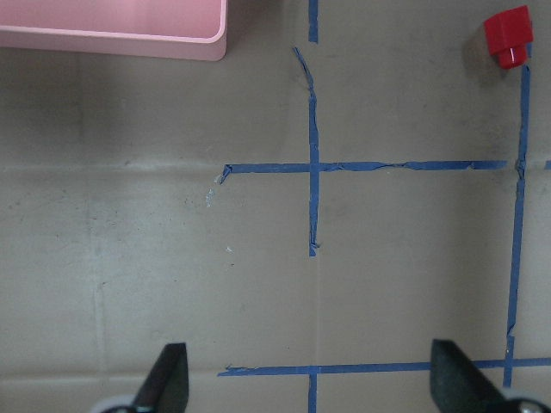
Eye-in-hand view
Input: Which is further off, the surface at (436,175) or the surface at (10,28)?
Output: The surface at (436,175).
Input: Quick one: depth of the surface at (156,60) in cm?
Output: About 43.2cm.
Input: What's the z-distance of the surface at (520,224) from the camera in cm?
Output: About 46.9cm.
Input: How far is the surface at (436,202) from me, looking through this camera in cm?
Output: About 46.3cm.
